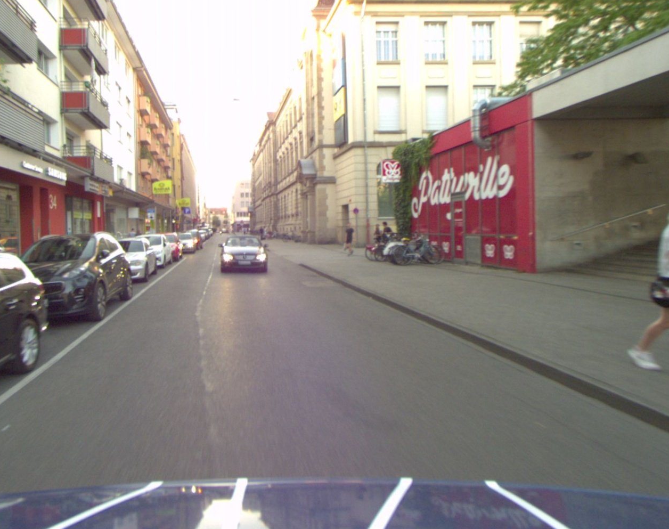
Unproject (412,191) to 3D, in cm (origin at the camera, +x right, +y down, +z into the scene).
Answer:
(324, -332, 2269)

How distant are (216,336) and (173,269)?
44.5 ft

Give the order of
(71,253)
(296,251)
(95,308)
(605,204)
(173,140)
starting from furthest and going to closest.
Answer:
(173,140), (296,251), (605,204), (71,253), (95,308)

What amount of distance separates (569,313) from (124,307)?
8717mm

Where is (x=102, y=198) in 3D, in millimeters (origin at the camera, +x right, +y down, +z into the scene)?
(-13527, -3759, 25922)

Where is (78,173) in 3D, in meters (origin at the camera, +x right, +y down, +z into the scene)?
(-10.59, -3.69, 18.18)

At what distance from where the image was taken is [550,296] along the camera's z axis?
11026 mm

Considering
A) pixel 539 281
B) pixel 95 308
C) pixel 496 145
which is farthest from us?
pixel 496 145

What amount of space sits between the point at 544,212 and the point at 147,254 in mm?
11798

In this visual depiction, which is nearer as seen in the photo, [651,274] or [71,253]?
[651,274]

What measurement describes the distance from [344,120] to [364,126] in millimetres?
2055

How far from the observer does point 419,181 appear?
71.9ft

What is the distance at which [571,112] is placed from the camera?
13.0m

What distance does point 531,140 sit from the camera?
14284 millimetres

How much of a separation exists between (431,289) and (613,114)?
719 centimetres

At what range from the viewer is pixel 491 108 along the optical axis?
640 inches

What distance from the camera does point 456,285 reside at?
1297 cm

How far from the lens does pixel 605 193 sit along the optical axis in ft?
48.2

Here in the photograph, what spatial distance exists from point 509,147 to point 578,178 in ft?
6.62

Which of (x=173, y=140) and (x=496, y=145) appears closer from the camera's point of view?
(x=496, y=145)

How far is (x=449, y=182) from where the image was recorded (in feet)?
62.9

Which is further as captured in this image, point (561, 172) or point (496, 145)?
point (496, 145)

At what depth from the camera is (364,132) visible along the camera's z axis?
33978 millimetres
